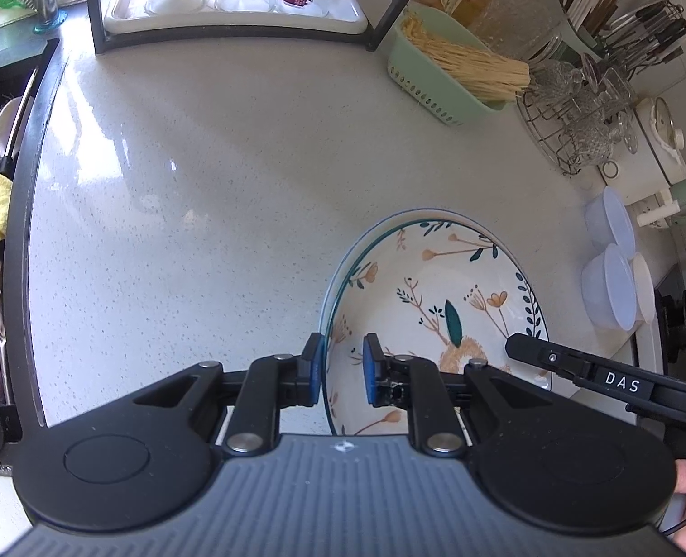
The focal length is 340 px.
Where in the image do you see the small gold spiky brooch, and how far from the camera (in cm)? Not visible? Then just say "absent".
absent

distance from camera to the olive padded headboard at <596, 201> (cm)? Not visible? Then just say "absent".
absent

the surface at <604, 94> further from lens than the speckled white table at <211, 196>
Answer yes or no. Not visible? Then just say "absent".
Yes.

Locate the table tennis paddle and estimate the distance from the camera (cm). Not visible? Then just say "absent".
absent

